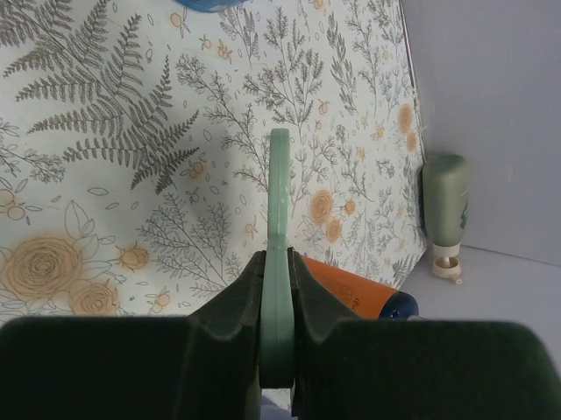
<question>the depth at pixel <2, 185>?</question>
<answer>19.2 centimetres</answer>
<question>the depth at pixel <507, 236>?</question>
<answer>57.5 centimetres</answer>
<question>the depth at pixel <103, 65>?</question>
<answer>21.6 centimetres</answer>
